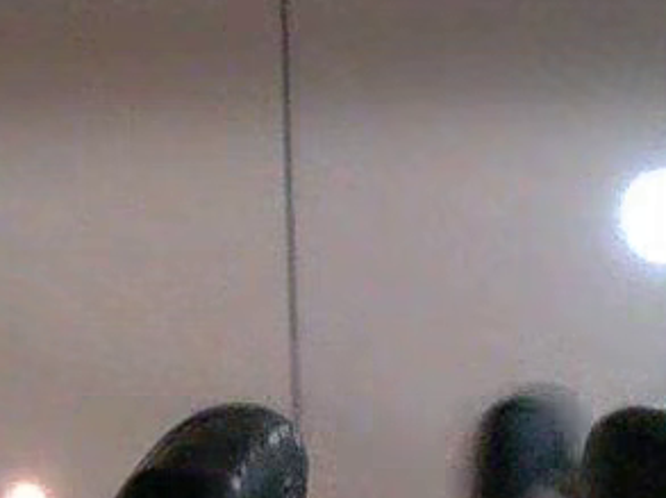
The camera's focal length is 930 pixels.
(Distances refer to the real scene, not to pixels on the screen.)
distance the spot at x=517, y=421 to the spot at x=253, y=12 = 30.1 centimetres.
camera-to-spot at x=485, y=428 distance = 57.2 centimetres.
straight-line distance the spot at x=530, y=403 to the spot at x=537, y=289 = 7.2 centimetres.
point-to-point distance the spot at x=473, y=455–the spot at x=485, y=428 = 1.9 centimetres.
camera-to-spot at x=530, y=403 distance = 56.9 centimetres.
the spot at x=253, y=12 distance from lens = 59.6 centimetres.
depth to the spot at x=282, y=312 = 58.7 centimetres.
